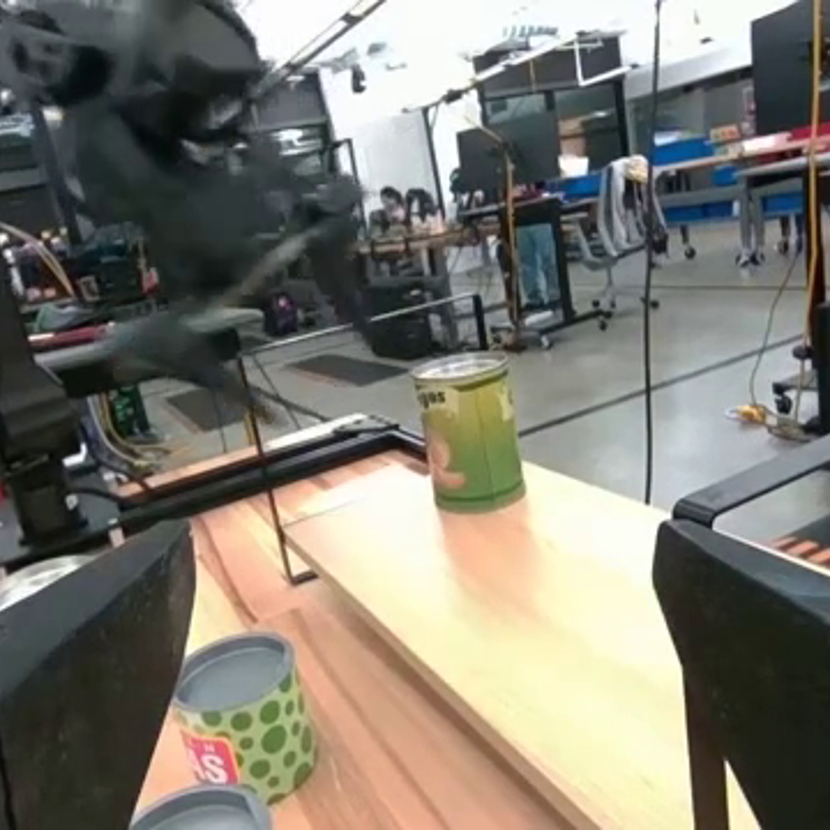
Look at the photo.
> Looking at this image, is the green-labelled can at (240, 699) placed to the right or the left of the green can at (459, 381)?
left
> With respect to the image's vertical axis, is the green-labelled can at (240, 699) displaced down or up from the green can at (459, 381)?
down
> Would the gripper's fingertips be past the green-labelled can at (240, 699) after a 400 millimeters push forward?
Yes.
